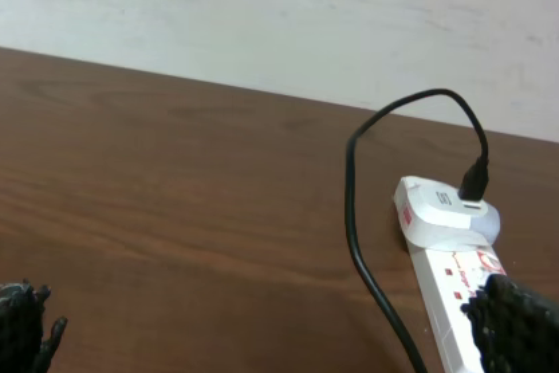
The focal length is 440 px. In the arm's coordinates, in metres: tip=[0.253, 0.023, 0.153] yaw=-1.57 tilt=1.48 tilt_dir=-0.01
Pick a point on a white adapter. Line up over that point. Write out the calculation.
White adapter: pixel (451, 227)
Where the gripper would land: below the picture
Gap right in the picture ≈ 0.164 m
Gap up in the picture ≈ 0.194 m
Picture right, in the arm's axes = (cos(yaw), sin(yaw)) = (cos(-1.57), sin(-1.57)) = (0.001, -1.000)
Picture up, in the arm's axes = (-sin(yaw), cos(yaw)) = (1.000, 0.001)
Move = gap right * picture right + gap up * picture up = 0.164 * (0.001, -1.000) + 0.194 * (1.000, 0.001) = (0.194, -0.164) m
Goal = tip + move = (0.253, 0.023) + (0.194, -0.164) = (0.447, -0.141) m
Distance to move = sqrt(0.194^2 + (-0.164)^2) = 0.254 m
Lined up before the move (within 0.02 m)? 0.254 >= 0.02, so no
